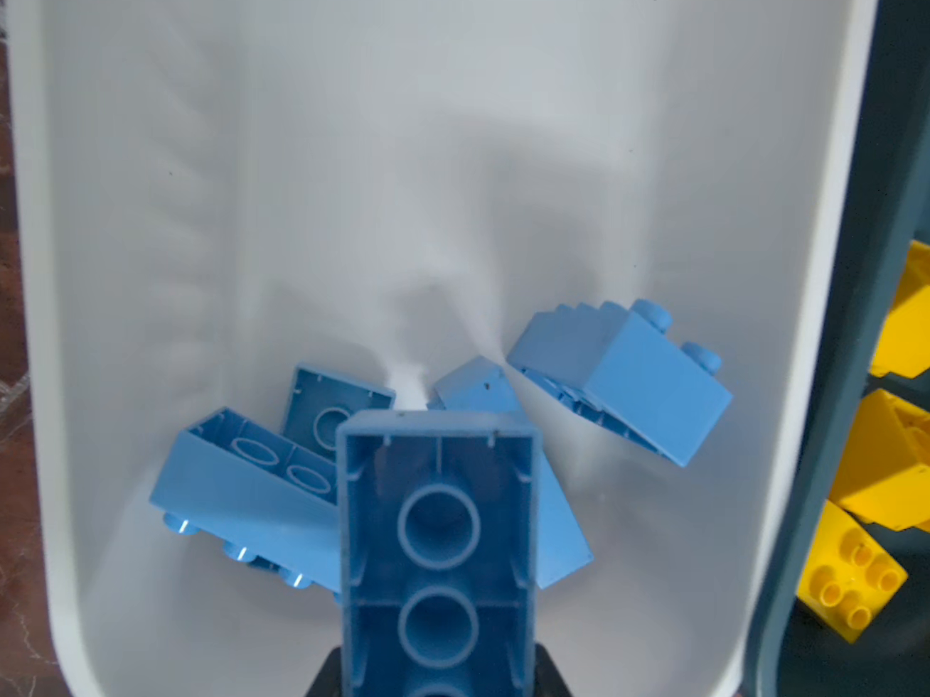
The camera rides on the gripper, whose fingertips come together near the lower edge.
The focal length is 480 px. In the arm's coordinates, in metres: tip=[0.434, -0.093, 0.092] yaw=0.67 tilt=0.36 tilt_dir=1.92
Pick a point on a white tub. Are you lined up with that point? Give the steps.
White tub: pixel (329, 171)
Spot straight below the gripper: (433, 679)
Offset right in the picture ≈ -0.023 m
Offset up in the picture ≈ 0.110 m
Picture right, in the arm's axes = (cos(yaw), sin(yaw)) = (cos(0.67), sin(0.67)) = (0.784, 0.621)
Picture up, in the arm's axes = (-sin(yaw), cos(yaw)) = (-0.621, 0.784)
Move = offset right · picture right + offset up · picture up = -0.023 · (0.784, 0.621) + 0.110 · (-0.621, 0.784) = (-0.086, 0.072) m
Goal = tip + move = (0.434, -0.093) + (-0.086, 0.072) = (0.348, -0.021) m
Length of the move = √((-0.086)² + 0.072²) = 0.112 m
Lined up (within 0.02 m)? 0.112 ≥ 0.02, so no
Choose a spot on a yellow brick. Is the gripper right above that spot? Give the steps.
Yellow brick: pixel (850, 580)
Spot straight below the gripper: (433, 679)
Offset right in the picture ≈ 0.156 m
Offset up in the picture ≈ -0.019 m, after correcting for the viewing angle (in raw pixels, the point is above the landing spot)
Picture right, in the arm's axes = (cos(yaw), sin(yaw)) = (cos(0.67), sin(0.67)) = (0.784, 0.621)
Picture up, in the arm's axes = (-sin(yaw), cos(yaw)) = (-0.621, 0.784)
Move = offset right · picture right + offset up · picture up = 0.156 · (0.784, 0.621) + (-0.019) · (-0.621, 0.784) = (0.134, 0.082) m
Goal = tip + move = (0.434, -0.093) + (0.134, 0.082) = (0.568, -0.011) m
Length of the move = √(0.134² + 0.082²) = 0.157 m
Lined up (within 0.02 m)? 0.157 ≥ 0.02, so no
